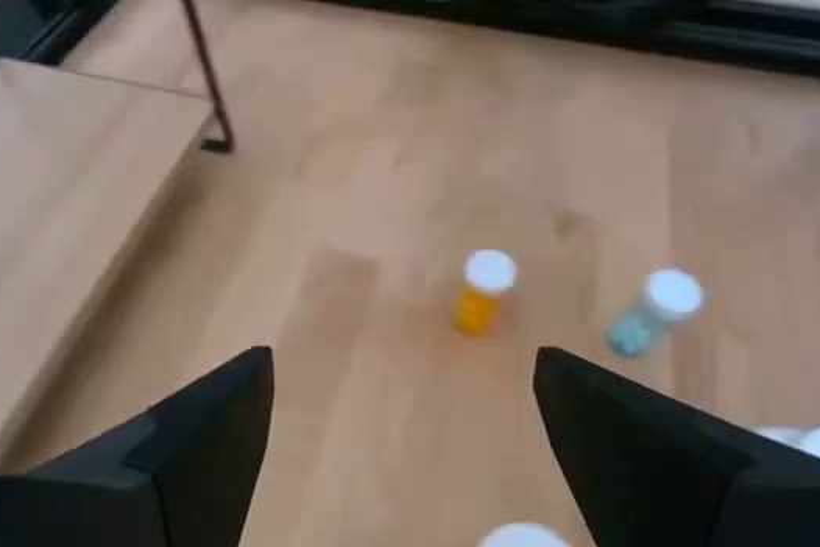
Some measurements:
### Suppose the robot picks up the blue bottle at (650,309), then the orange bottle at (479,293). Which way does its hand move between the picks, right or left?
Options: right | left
left

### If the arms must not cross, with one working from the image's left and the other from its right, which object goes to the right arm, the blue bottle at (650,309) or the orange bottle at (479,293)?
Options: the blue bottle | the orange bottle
the blue bottle

